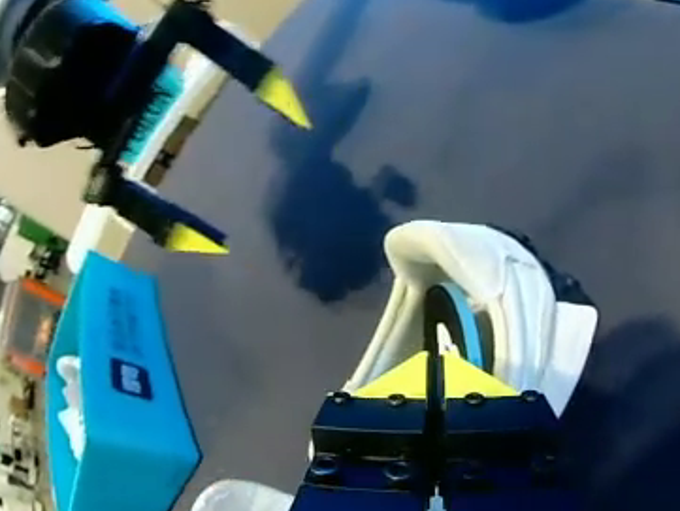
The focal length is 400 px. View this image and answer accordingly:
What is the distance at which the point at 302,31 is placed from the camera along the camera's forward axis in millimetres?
674

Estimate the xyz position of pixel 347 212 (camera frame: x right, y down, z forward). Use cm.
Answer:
(0.7, -4.0, 37.2)

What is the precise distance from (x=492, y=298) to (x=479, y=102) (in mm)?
239

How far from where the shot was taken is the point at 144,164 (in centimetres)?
151.5

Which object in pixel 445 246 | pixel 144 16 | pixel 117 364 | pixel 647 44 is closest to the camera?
pixel 445 246

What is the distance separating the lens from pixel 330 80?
0.505 metres

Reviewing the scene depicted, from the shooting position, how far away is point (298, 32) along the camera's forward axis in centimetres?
68.5

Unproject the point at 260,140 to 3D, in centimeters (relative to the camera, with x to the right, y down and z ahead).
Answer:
(-12.3, -16.5, 57.1)

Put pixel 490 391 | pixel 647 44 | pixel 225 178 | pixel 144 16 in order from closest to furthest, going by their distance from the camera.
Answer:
pixel 490 391
pixel 647 44
pixel 225 178
pixel 144 16

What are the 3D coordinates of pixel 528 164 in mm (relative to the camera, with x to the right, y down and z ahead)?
(134, -64, 257)

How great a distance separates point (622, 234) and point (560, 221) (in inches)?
1.71

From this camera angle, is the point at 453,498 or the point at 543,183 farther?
the point at 543,183

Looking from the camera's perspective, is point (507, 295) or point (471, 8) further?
point (471, 8)

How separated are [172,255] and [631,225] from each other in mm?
650

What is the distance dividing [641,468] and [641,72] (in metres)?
0.274

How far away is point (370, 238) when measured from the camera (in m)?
0.340

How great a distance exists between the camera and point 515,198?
25.6cm

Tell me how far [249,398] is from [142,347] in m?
0.221

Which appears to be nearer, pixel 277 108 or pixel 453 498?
pixel 453 498

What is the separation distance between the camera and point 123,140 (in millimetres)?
208

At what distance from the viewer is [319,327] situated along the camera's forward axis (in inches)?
13.50

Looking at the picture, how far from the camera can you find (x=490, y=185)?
0.274 meters

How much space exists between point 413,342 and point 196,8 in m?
0.206
